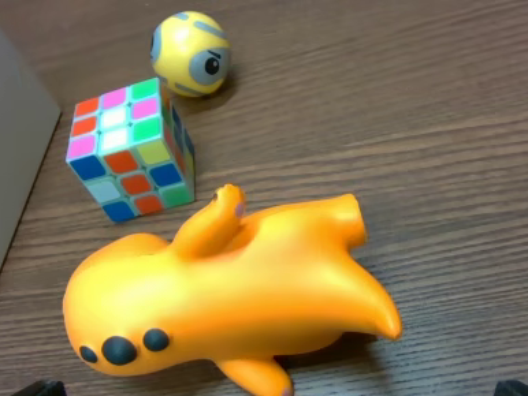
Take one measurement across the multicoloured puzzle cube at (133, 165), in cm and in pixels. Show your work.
True span ≈ 7.6 cm
Opposite edges: (110, 91), (148, 212)
Span in the image = √((148 - 110)² + (212 - 91)²) = 127 px
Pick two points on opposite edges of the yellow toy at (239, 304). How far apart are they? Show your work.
True span ≈ 12.0 cm
Opposite edges: (105, 372), (363, 242)
Span in the image = √((363 - 105)² + (372 - 242)²) = 289 px
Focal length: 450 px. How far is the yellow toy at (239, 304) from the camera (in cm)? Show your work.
Depth = focal length · true span / span in the image = 450 · 12.0 / 289 = 18.7 cm
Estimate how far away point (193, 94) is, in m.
0.326
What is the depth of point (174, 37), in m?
0.300
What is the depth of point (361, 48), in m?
0.335
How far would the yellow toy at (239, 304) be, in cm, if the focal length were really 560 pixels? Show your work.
Depth = focal length · true span / span in the image = 560 · 12.0 / 289 = 23.3 cm
